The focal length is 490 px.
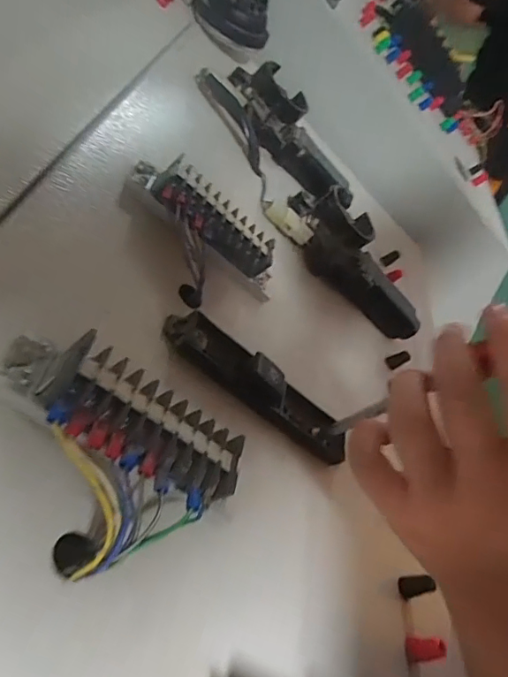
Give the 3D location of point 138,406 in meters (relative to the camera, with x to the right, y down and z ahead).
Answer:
(-0.046, 0.027, 0.196)

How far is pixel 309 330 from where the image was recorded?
1.283ft

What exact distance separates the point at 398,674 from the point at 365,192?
54.2cm

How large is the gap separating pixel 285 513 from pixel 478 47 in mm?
2059

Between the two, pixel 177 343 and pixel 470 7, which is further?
pixel 470 7

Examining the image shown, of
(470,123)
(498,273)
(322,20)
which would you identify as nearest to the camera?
(322,20)

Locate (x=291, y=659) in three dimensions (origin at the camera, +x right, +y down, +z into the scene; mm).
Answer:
(17, 147, 228)

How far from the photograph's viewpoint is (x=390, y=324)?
1.534ft

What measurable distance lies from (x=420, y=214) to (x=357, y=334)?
31.5 cm

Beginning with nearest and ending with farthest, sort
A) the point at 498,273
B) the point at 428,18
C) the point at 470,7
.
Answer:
the point at 498,273 → the point at 428,18 → the point at 470,7

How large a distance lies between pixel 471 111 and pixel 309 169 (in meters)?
0.62

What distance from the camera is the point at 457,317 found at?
0.69m

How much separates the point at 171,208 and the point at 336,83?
0.39 metres

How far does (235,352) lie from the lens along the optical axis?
0.28 m

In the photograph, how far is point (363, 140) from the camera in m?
0.63

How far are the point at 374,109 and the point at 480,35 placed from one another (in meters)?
1.44

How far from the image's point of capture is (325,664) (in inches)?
9.51

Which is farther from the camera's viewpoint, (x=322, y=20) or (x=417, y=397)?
(x=322, y=20)

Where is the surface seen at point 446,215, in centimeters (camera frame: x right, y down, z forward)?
(27.0, -17.4, 69.8)

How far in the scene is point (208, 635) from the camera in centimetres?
20.8

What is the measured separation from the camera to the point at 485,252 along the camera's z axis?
0.70 metres

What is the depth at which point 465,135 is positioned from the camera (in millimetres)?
927

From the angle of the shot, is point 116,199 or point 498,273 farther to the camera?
point 498,273
